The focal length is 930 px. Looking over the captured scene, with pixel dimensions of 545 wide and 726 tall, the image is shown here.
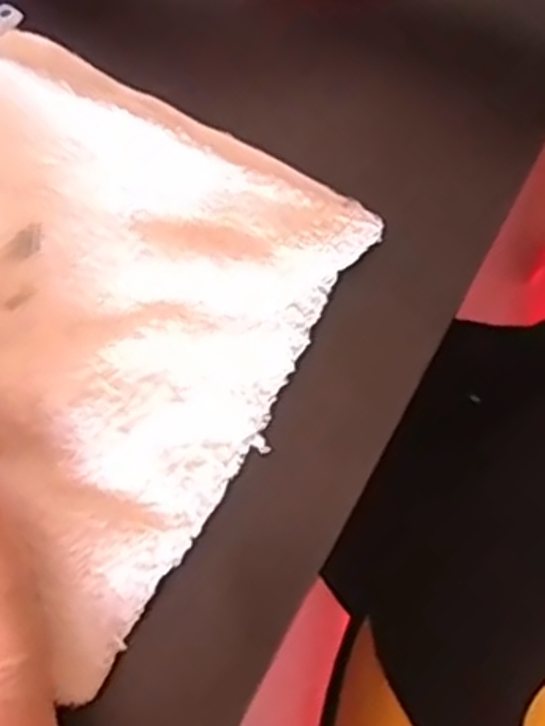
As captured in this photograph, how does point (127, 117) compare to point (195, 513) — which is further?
point (127, 117)

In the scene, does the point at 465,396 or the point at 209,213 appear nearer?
the point at 209,213

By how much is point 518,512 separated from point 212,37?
26.1 cm

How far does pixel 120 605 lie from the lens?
0.297 meters

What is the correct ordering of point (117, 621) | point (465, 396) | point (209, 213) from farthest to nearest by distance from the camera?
1. point (465, 396)
2. point (209, 213)
3. point (117, 621)

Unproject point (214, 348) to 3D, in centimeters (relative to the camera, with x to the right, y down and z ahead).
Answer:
(-1.9, -0.6, 31.3)

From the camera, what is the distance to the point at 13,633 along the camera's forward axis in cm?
25.3

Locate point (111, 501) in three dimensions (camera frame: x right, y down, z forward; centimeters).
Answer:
(-5.0, 4.1, 30.1)

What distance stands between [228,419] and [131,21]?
26.1 cm

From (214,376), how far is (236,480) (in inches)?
1.39

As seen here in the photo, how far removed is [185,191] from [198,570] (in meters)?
0.130

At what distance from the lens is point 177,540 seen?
0.992 feet

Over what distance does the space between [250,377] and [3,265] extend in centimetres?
9.8

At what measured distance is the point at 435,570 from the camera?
0.412 m

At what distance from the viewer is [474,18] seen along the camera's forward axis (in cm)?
39.9

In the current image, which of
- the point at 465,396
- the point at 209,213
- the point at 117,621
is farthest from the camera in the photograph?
the point at 465,396

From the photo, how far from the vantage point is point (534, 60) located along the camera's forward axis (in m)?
0.395

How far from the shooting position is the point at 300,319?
0.321 meters

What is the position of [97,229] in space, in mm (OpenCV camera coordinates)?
(-64, -49, 335)

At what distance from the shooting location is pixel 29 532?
0.294 m

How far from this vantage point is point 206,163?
339mm

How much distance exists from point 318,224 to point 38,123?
0.382 feet
